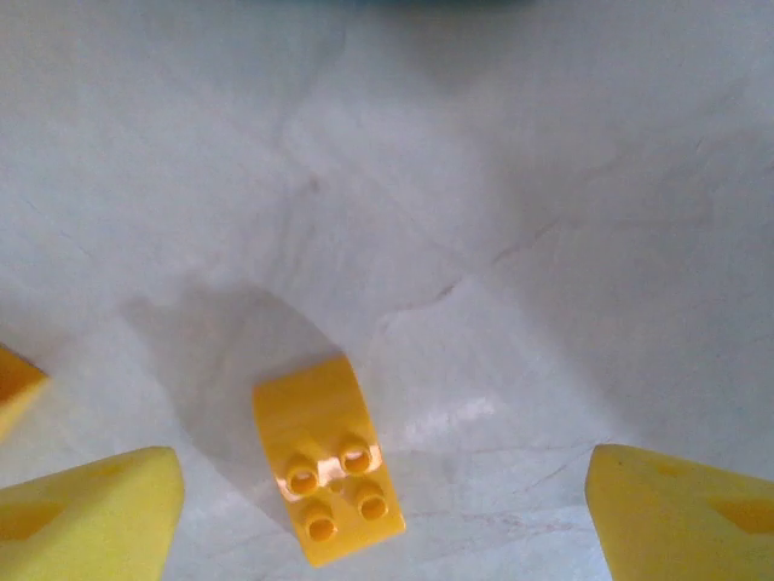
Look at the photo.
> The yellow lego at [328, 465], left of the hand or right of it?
left
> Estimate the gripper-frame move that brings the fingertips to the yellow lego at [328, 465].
0.6 inches left, 1.3 inches down and 1.3 inches forward
